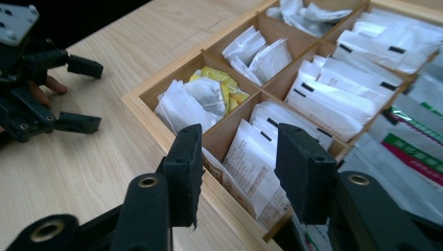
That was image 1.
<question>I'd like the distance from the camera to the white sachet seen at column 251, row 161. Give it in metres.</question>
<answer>approx. 0.163 m</answer>
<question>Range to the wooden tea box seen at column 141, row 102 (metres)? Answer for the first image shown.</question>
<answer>approx. 0.176 m</answer>
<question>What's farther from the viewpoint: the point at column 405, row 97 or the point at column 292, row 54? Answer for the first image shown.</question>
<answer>the point at column 292, row 54</answer>
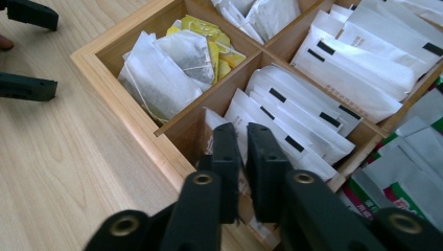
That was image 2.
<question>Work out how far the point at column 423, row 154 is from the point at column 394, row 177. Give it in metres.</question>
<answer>approx. 0.012 m</answer>
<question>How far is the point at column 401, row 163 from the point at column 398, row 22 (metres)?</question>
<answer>approx. 0.083 m</answer>
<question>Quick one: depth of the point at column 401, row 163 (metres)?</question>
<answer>approx. 0.080 m</answer>
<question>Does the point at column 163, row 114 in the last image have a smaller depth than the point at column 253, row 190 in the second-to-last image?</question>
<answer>yes</answer>
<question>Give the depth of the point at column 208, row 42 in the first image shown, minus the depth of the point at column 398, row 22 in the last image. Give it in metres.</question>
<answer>0.087 m</answer>
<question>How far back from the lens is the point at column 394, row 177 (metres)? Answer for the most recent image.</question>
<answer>approx. 0.082 m</answer>
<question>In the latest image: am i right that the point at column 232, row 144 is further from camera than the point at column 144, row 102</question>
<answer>no</answer>
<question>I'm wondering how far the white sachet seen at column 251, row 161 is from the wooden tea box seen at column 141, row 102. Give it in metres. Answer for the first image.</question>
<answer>approx. 0.095 m</answer>
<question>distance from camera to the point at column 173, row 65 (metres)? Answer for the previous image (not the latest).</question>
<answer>approx. 0.194 m</answer>
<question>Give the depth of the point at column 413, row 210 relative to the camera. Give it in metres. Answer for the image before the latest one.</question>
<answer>approx. 0.096 m</answer>
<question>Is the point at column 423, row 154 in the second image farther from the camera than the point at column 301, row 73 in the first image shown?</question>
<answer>no</answer>
